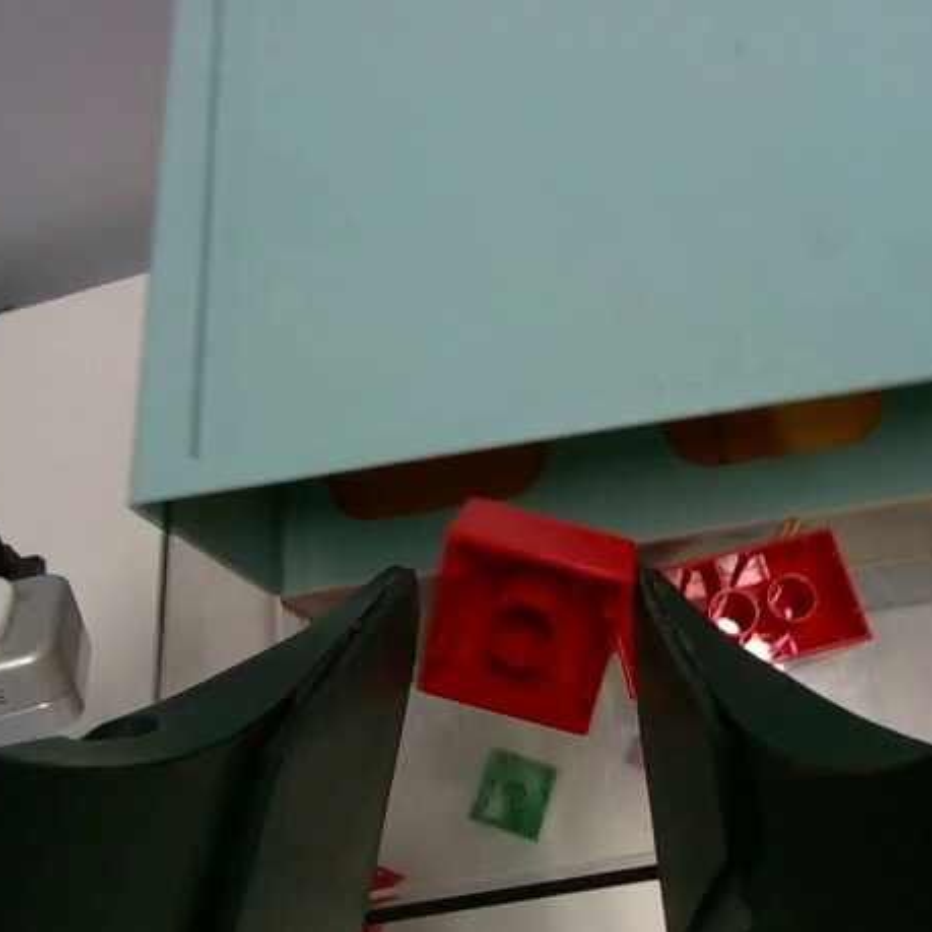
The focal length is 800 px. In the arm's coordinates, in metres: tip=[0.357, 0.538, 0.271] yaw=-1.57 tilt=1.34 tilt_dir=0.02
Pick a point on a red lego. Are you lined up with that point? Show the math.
Red lego: at (518, 636)
Spot straight below the gripper: (523, 587)
Offset right in the image ~ 0.000 m
Offset up in the image ~ -0.010 m
Image right, in the arm's axes = (cos(yaw), sin(yaw)) = (cos(-1.57), sin(-1.57)) = (0.001, -1.000)
Image up, in the arm's axes = (-sin(yaw), cos(yaw)) = (1.000, 0.001)
Move = offset right * image right + offset up * image up = 0.000 * (0.001, -1.000) + (-0.010) * (1.000, 0.001) = (-0.010, 0.000) m
Goal = tip + move = (0.357, 0.538) + (-0.010, 0.000) = (0.347, 0.538) m
Length of the move = sqrt((-0.010)**2 + 0.000**2) = 0.010 m
Lined up (within 0.02 m)? 0.010 < 0.02, so yes
